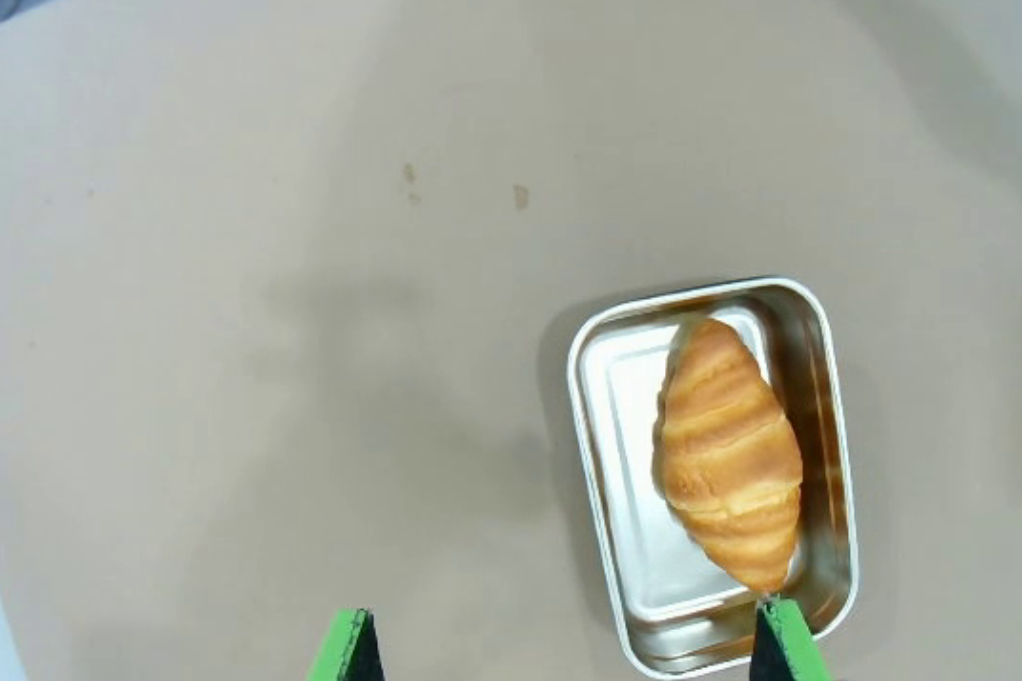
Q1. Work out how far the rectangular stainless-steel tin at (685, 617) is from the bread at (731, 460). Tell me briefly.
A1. 0.108 meters or so.

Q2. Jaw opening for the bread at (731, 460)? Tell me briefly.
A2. Just about 0.070 meters.

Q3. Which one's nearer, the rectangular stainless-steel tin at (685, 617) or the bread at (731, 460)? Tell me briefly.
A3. Closer: the bread

